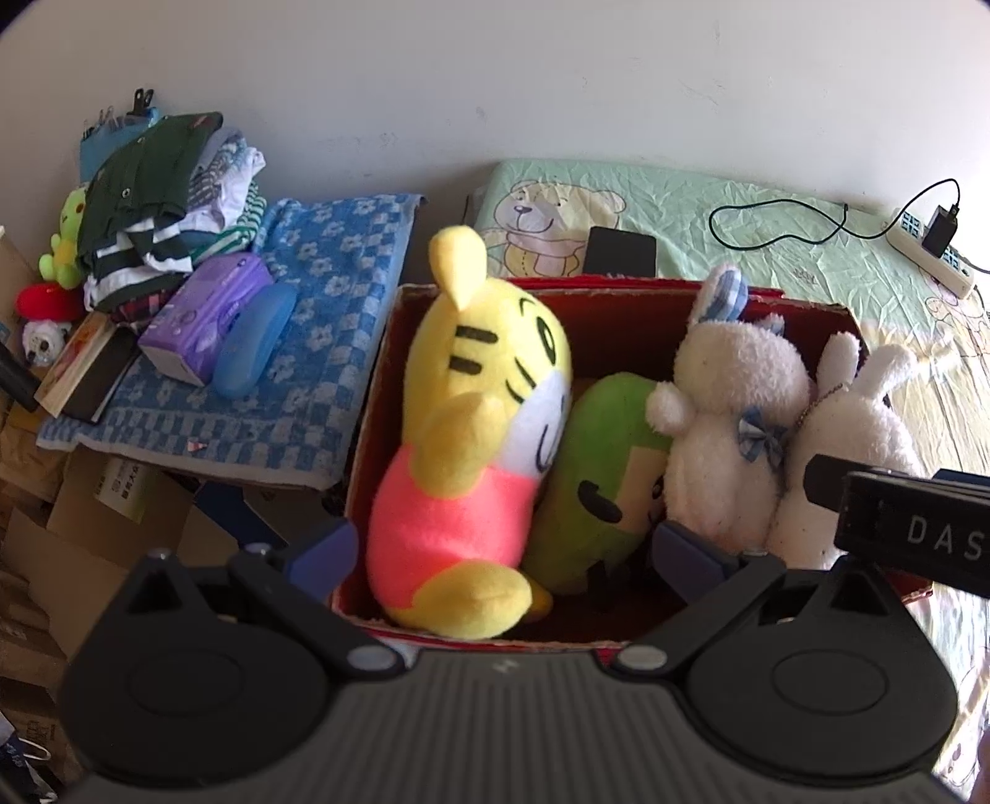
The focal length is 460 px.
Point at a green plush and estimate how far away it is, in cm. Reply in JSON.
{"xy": [603, 501], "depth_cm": 19.9}
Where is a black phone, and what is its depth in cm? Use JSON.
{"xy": [617, 252], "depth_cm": 43.7}
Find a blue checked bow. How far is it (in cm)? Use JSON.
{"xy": [758, 436], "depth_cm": 19.7}
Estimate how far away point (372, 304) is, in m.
0.454
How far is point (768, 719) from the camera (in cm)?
4.2
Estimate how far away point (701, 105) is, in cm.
45.6
